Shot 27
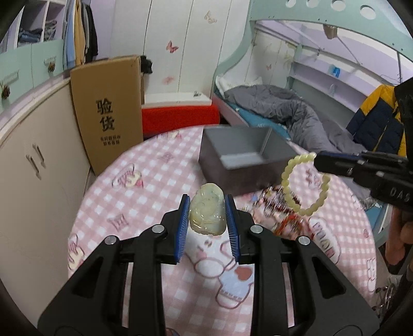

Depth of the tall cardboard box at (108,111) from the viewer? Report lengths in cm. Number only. 80.6
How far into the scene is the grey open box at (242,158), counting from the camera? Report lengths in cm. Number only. 31.0
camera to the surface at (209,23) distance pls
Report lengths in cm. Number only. 117.0
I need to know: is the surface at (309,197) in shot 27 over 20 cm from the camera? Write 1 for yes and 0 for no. 1
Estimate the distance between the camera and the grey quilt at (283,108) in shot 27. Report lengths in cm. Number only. 113.4
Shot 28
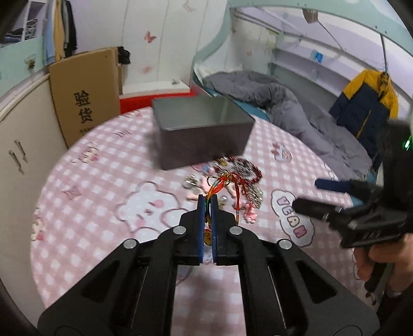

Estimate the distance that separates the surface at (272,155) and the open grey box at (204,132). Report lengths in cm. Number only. 15.8
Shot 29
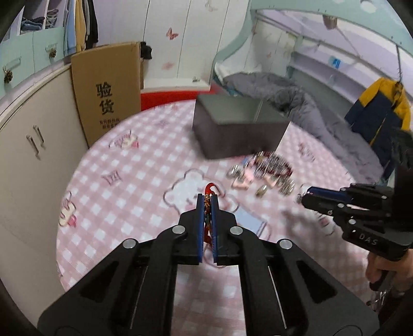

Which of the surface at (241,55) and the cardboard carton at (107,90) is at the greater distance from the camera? surface at (241,55)
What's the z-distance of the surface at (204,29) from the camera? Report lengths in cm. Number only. 123.0
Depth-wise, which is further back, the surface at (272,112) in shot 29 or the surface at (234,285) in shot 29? surface at (272,112) in shot 29
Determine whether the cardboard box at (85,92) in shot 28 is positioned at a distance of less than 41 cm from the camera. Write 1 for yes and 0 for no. 0
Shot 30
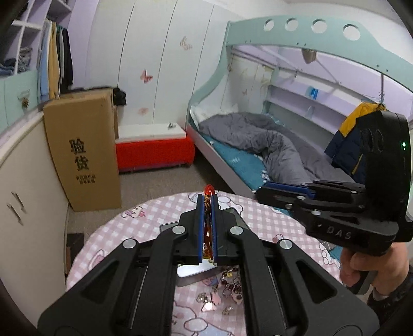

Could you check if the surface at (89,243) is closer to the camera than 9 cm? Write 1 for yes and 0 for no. 0
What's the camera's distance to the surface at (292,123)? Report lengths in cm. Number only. 182.8
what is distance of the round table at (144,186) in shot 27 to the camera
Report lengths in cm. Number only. 22.5
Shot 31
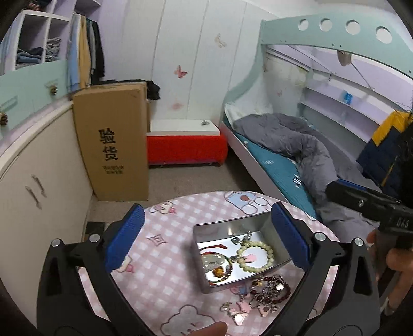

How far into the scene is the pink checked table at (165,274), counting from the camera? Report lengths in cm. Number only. 19.1
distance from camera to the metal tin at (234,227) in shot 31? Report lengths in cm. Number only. 24.1
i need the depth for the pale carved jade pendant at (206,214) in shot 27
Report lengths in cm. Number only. 10.5
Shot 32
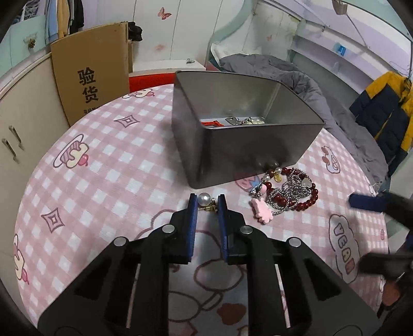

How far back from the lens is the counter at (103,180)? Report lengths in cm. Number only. 12.2
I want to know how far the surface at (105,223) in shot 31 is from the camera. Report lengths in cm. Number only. 89.6
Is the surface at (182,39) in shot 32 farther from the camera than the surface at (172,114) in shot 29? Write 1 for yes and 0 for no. 1
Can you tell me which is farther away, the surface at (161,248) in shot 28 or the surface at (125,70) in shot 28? surface at (125,70) in shot 28
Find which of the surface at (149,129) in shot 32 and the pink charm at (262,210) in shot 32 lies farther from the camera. surface at (149,129) in shot 32
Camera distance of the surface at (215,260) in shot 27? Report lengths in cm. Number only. 15.8
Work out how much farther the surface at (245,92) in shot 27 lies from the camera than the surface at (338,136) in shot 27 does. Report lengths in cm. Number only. 46.3
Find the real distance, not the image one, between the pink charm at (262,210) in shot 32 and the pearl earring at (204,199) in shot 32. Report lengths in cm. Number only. 5.1
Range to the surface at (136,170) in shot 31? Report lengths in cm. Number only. 100.5
